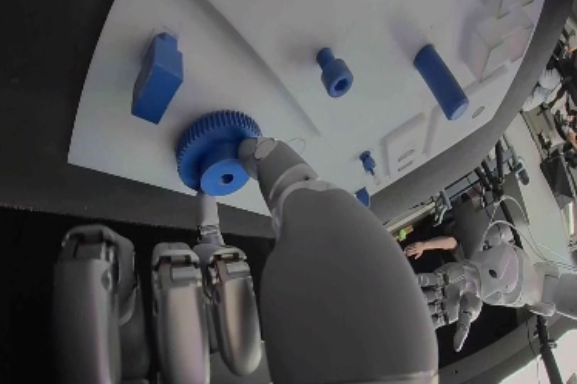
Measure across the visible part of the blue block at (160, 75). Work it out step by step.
Real span ~ 3.1 cm
Opposite edges: (146, 119), (173, 36)
Span in pixels = sqrt((173 - 146)**2 + (119 - 36)**2) = 87 px
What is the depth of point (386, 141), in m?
0.188
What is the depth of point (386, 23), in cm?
7.4
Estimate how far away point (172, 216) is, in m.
0.205
